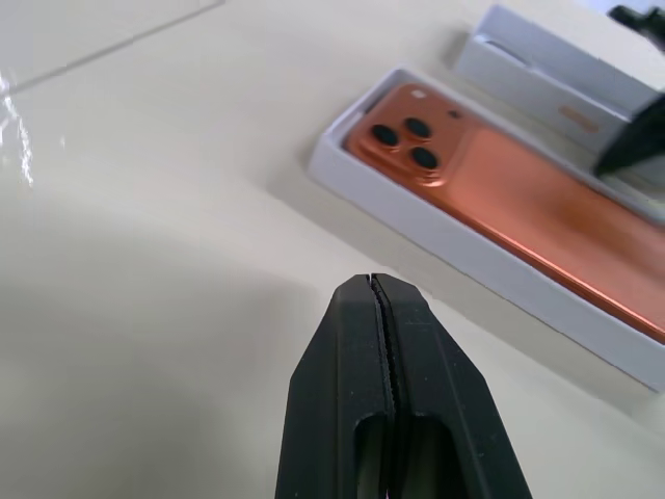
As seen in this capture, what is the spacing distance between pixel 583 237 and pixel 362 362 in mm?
164

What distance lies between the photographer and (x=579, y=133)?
0.928ft

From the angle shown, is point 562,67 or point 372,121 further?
point 562,67

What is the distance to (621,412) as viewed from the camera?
0.517 ft

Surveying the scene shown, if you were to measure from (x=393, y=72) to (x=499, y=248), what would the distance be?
0.385 feet

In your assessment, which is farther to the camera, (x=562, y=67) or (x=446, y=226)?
(x=562, y=67)

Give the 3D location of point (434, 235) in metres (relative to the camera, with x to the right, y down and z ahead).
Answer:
(0.042, -0.007, 0.171)

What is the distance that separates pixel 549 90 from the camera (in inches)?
10.93

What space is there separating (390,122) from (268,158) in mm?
58

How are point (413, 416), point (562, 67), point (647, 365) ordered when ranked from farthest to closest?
point (562, 67), point (647, 365), point (413, 416)

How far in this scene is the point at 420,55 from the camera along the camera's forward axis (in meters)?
0.299

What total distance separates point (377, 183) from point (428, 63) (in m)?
0.174

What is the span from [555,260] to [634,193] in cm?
16.1

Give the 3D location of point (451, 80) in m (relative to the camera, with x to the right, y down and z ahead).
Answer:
(0.084, -0.122, 0.291)

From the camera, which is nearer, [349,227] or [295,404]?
[295,404]

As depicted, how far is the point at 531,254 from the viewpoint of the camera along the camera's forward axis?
164 mm

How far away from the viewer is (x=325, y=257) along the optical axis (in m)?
0.158

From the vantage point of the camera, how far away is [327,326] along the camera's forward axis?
74 mm

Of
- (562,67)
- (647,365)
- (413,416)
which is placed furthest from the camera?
(562,67)

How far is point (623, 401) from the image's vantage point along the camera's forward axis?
6.35 inches

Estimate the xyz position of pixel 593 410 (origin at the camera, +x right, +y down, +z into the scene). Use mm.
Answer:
(99, 61, 154)

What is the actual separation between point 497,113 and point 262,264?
0.722 ft

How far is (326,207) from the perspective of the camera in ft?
0.576
